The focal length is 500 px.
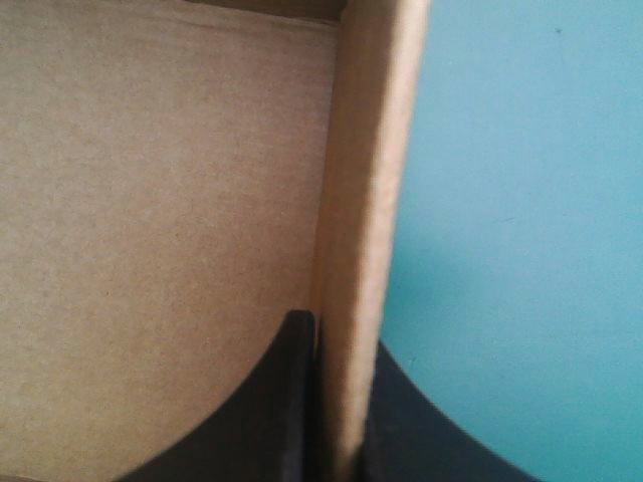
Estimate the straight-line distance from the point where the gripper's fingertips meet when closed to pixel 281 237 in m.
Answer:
0.051

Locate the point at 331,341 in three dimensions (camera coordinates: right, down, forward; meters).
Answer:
(0.002, 0.024, 0.095)

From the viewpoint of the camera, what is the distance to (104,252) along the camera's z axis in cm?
16.7

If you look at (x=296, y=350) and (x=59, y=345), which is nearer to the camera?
(x=296, y=350)

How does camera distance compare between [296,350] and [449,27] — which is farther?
[449,27]

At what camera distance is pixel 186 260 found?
0.545ft

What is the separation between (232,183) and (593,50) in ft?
0.432

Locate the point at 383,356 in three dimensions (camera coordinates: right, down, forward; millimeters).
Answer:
(12, 27, 96)

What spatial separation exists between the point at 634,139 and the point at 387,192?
0.144 meters

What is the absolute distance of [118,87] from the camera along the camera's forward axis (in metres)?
0.159

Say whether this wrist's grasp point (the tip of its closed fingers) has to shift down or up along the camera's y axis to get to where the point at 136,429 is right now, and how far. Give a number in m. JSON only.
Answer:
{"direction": "down", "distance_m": 0.043}

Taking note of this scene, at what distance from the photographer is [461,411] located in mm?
182

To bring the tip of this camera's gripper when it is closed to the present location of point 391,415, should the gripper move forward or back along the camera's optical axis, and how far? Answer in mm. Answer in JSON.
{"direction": "back", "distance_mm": 46}

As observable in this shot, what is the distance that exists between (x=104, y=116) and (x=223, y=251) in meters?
0.057

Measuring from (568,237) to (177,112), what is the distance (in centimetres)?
14.1

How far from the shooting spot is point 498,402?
18.2 centimetres

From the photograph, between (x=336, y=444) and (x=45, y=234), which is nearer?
(x=336, y=444)

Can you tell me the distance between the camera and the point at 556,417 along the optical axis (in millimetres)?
182

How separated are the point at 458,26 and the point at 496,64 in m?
0.019

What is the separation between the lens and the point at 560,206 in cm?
17.7

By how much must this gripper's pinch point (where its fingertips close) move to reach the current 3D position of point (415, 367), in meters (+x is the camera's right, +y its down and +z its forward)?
(0.033, 0.022, 0.060)

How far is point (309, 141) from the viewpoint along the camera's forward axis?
159 millimetres

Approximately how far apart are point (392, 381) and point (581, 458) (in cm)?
13.9

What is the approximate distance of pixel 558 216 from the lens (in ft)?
0.580

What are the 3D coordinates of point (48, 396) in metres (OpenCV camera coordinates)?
(-0.096, 0.063, 0.178)
